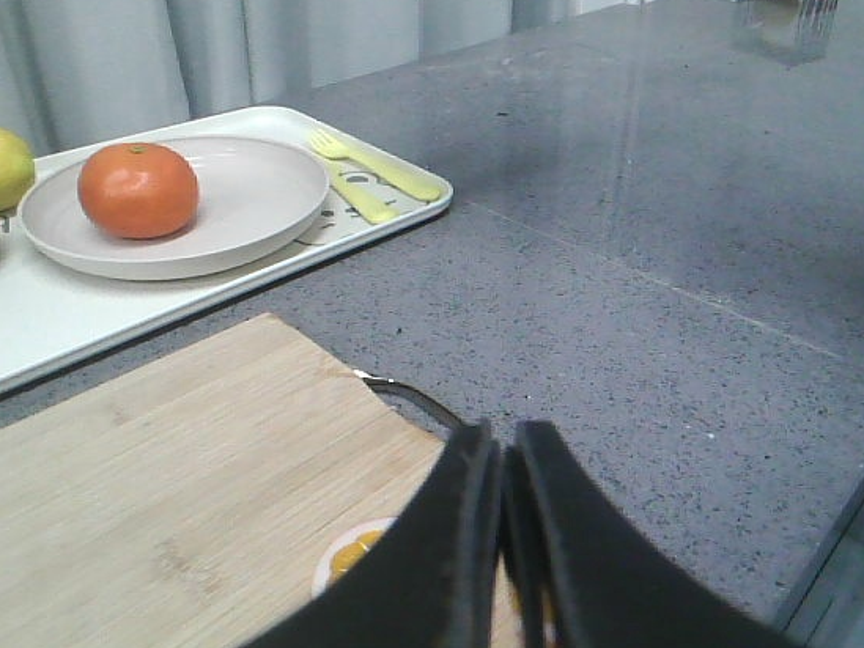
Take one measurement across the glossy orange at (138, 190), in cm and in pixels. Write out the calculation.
Real size ~ 6.1 cm
Edges: (138, 143), (138, 238)
Size in pixels = 238 - 143 = 95 px
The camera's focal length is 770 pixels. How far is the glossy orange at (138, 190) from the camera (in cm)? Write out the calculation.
Depth = focal length * real size / size in pixels = 770 * 6.1 / 95 = 49.4 cm
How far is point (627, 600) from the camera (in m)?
0.07
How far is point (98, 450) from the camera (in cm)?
34.3
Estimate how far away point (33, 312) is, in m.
0.45
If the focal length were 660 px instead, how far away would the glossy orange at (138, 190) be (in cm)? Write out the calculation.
Depth = focal length * real size / size in pixels = 660 * 6.1 / 95 = 42.4 cm
